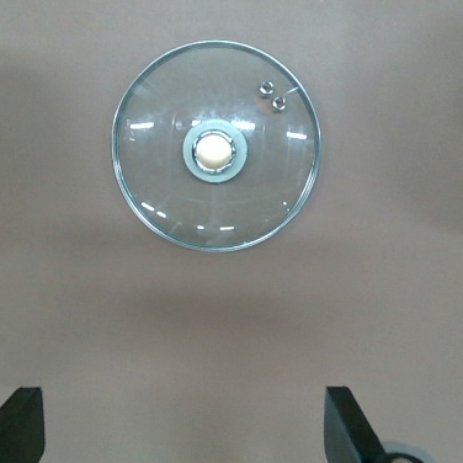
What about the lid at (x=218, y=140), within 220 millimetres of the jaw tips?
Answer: Nope
